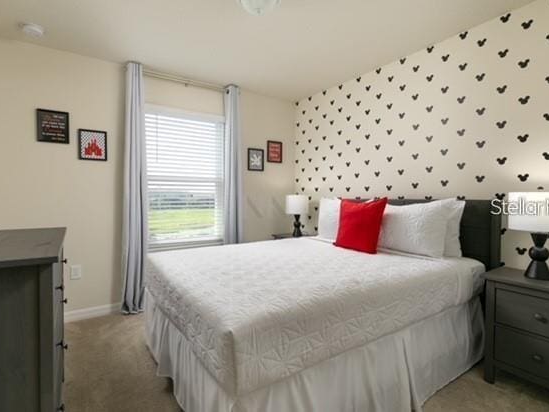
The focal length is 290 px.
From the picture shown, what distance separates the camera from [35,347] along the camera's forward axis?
86cm

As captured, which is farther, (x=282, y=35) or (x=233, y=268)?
(x=282, y=35)

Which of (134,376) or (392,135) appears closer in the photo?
(134,376)

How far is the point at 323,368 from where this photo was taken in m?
1.35

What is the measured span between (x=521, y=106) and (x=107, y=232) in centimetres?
361

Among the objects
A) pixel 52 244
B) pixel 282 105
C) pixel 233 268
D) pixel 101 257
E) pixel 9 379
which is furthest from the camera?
pixel 282 105

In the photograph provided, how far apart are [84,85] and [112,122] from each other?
1.28 ft

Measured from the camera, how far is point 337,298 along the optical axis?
1402mm

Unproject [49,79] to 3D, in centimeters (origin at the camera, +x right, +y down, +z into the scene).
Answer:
(-201, -113, 255)

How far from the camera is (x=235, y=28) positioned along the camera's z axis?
2294 mm

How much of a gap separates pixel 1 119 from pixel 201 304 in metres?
2.53

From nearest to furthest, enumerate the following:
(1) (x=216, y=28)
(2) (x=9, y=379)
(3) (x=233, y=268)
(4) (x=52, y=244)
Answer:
1. (2) (x=9, y=379)
2. (4) (x=52, y=244)
3. (3) (x=233, y=268)
4. (1) (x=216, y=28)

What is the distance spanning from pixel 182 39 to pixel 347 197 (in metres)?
2.29

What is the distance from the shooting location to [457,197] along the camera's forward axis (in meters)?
2.47

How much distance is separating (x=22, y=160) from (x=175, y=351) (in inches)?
86.3

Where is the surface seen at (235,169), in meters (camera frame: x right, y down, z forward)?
(-0.47, -0.43, 3.48)

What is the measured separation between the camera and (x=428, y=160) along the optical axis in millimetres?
2663

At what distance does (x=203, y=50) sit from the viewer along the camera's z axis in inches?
103

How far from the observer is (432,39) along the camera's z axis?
8.27 feet

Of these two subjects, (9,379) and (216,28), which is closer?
(9,379)

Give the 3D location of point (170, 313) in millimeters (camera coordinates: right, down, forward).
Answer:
(-573, 591, 1592)

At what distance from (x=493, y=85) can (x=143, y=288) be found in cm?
351

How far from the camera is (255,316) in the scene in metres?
1.16
